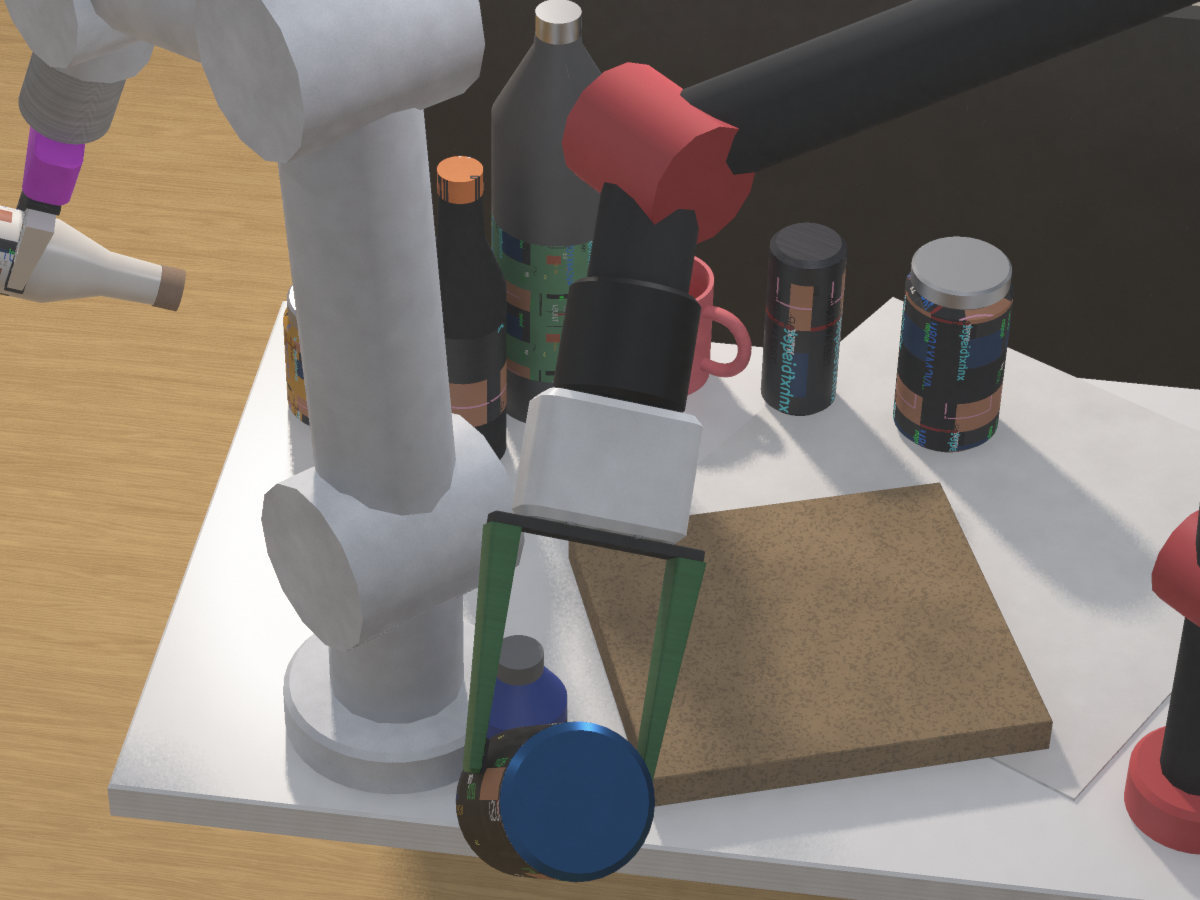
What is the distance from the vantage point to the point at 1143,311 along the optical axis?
2.62 m

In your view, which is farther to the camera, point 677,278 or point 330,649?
point 330,649

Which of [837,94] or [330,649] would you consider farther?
[330,649]

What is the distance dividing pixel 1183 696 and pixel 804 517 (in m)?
0.33

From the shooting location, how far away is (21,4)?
81.41 inches

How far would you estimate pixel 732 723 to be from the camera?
201.4 cm

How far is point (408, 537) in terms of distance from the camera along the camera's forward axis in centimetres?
189.9

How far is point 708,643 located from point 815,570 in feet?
0.33

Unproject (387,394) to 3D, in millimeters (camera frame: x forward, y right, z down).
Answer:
(1852, -120, -31)

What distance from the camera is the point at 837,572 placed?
2.13m

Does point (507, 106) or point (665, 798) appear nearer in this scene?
point (665, 798)

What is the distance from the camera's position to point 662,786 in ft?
6.50

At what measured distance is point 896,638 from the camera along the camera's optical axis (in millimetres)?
2077

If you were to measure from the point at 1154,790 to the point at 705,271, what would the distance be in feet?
1.75

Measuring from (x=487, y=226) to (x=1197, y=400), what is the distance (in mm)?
635

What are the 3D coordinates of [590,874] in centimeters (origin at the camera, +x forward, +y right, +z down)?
(150.7, -0.4, 19.6)

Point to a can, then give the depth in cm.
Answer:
(557, 802), 150.5 cm

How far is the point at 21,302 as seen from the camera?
344.1 centimetres
